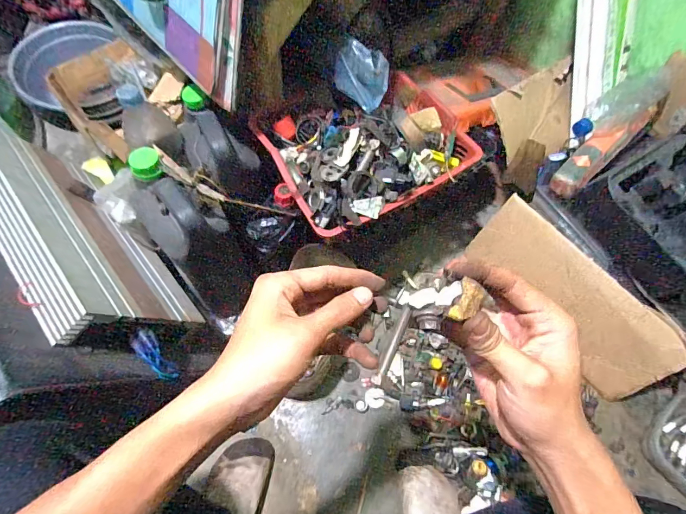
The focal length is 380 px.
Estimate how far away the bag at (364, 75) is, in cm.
61.0
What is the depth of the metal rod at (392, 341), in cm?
24.6
